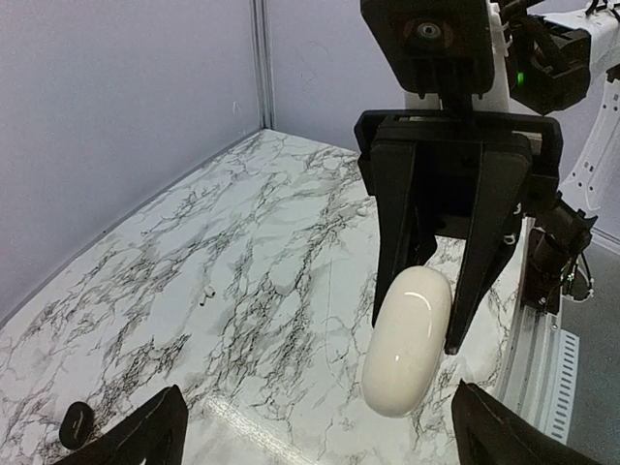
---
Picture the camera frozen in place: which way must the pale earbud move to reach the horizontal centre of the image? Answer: Left
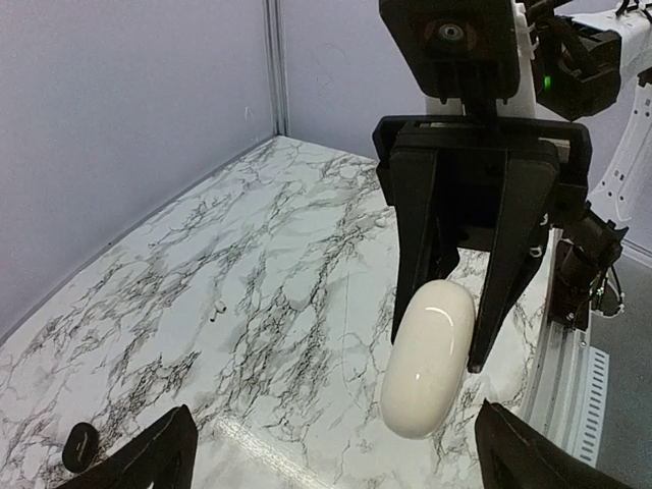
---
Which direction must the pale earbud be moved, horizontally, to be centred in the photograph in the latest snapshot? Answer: Left
